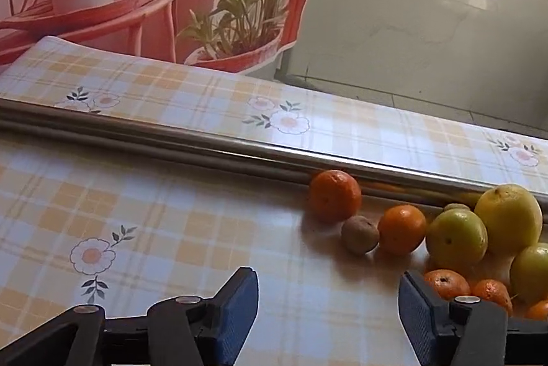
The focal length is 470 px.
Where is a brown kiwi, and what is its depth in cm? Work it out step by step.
Pixel: (360, 235)
Opposite edges: (344, 222), (373, 250)
Size in pixels = √((373 - 344)² + (250 - 222)²) = 40 px
True size ≈ 2.8 cm
Depth = focal length × true size / size in pixels = 470 × 2.8 / 40 = 32.9 cm
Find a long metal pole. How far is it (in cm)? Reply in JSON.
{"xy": [210, 141], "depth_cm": 35.0}
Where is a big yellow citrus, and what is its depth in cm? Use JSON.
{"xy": [507, 217], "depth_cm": 32.7}
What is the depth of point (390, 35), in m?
1.40
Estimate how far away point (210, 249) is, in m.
0.30
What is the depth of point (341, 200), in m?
0.33
